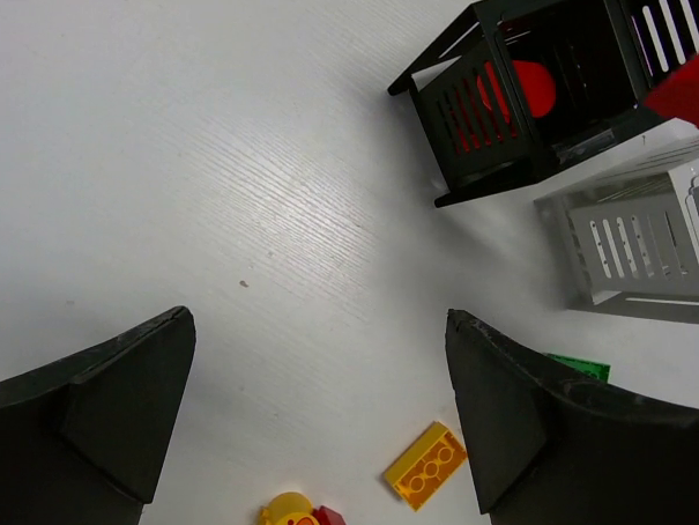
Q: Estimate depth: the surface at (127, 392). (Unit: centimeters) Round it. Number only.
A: 10
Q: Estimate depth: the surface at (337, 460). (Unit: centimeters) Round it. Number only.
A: 36
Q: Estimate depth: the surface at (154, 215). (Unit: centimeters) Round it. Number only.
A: 33
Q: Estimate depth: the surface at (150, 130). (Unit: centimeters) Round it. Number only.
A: 32
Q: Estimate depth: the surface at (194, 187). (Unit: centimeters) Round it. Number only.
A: 33
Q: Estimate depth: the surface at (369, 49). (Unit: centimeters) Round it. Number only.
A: 37
